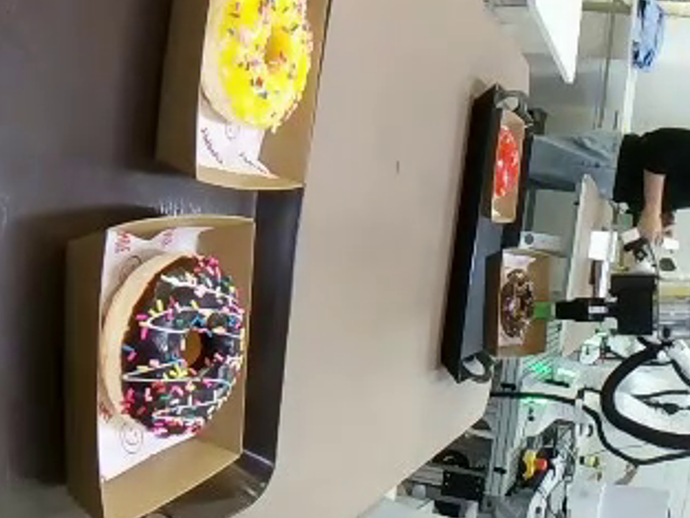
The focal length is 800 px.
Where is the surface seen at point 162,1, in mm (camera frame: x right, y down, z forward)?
(-99, -136, 402)

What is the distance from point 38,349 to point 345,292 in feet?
1.19

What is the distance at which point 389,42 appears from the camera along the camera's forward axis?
70.2cm

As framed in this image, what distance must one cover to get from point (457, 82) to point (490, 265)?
27.3 centimetres

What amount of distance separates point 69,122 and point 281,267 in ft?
0.67

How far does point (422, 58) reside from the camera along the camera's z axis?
31.13 inches

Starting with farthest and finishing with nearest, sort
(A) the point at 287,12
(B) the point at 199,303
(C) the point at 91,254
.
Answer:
(A) the point at 287,12
(B) the point at 199,303
(C) the point at 91,254

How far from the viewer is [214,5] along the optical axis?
15.96 inches

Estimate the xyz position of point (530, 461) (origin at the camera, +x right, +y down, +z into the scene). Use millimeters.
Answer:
(649, 718, 2710)

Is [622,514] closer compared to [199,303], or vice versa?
[199,303]

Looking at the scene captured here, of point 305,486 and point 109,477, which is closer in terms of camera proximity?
point 109,477

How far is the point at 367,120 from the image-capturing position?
2.240 ft

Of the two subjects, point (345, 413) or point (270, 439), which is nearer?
point (270, 439)

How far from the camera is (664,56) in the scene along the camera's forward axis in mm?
4627

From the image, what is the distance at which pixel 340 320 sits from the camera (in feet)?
2.25

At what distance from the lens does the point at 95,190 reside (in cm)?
38.0

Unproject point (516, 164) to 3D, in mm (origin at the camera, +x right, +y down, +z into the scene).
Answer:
(230, -131, 1061)

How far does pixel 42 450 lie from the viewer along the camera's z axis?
1.179ft

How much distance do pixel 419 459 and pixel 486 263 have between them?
273 mm

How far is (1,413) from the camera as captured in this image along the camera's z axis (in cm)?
33.3

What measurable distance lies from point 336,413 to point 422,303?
0.756ft

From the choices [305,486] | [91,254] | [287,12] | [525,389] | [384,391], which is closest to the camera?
[91,254]

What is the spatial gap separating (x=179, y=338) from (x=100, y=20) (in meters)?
0.16
